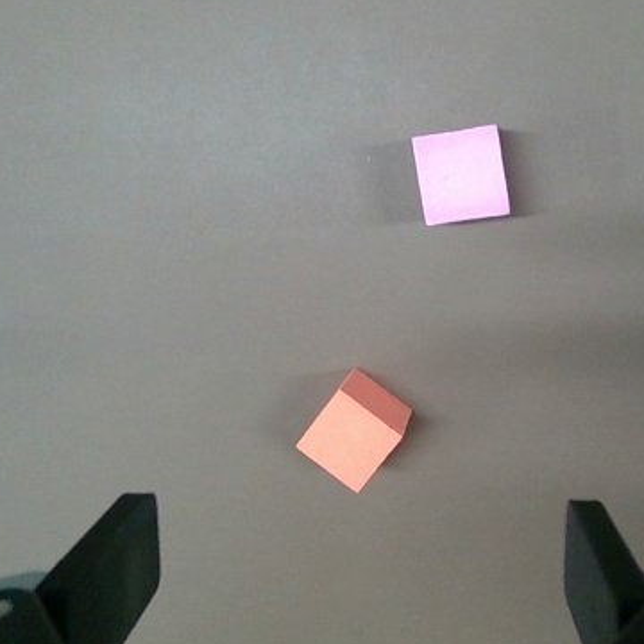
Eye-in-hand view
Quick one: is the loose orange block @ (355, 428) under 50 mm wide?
nope
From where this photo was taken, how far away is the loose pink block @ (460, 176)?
approx. 48.5 cm
